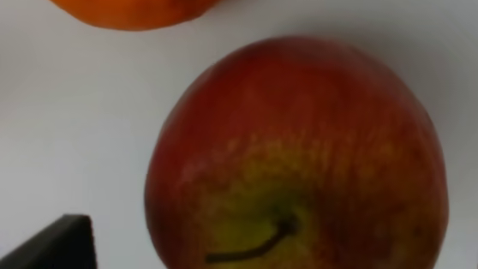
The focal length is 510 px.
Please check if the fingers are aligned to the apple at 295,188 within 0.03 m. Yes.
